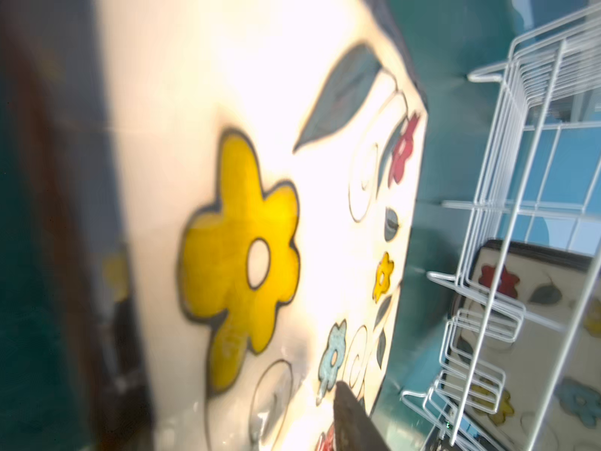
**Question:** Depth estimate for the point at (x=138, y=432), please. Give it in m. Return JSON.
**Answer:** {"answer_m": 0.071}

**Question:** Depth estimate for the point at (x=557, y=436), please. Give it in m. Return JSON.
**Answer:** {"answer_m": 0.264}

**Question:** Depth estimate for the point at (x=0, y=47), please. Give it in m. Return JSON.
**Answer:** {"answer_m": 0.047}

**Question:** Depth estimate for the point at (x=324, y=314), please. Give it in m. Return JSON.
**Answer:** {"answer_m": 0.136}

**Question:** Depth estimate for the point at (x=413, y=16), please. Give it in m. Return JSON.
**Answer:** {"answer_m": 0.139}

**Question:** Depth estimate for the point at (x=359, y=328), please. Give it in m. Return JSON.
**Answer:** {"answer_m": 0.171}

